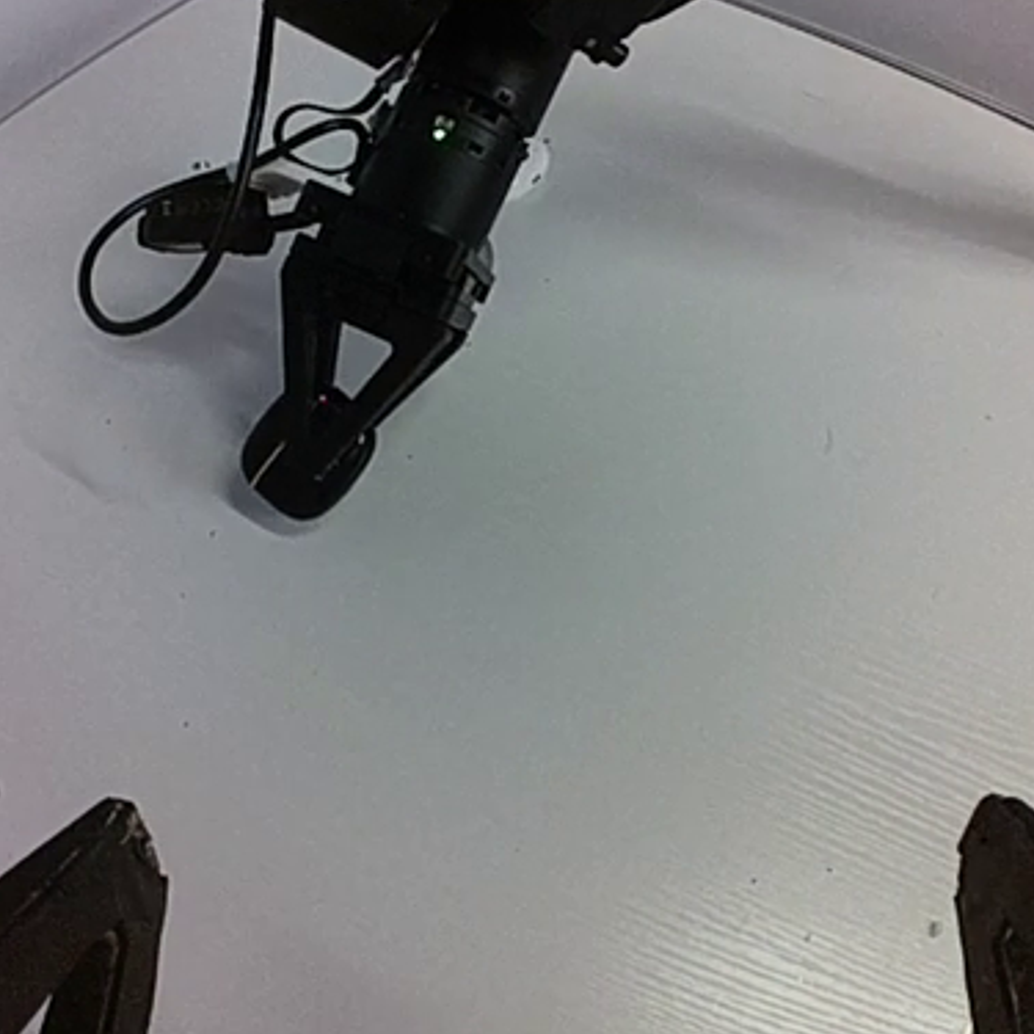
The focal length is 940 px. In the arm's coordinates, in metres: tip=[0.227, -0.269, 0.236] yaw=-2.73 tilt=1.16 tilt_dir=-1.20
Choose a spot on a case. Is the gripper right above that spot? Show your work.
Case: at (304, 461)
Going straight down, the gripper lands at: (495, 997)
Gap right in the image ~ -0.083 m
Gap up in the image ~ 0.191 m
Image right, in the arm's axes = (cos(yaw), sin(yaw)) = (cos(-2.73), sin(-2.73)) = (-0.916, -0.400)
Image up, in the arm's axes = (-sin(yaw), cos(yaw)) = (0.400, -0.916)
Move = gap right * image right + gap up * image up = -0.083 * (-0.916, -0.400) + 0.191 * (0.400, -0.916) = (0.152, -0.142) m
Goal = tip + move = (0.227, -0.269) + (0.152, -0.142) = (0.379, -0.411) m
Distance to move = sqrt(0.152**2 + (-0.142)**2) = 0.208 m
Lined up (within 0.02 m)? 0.208 >= 0.02, so no
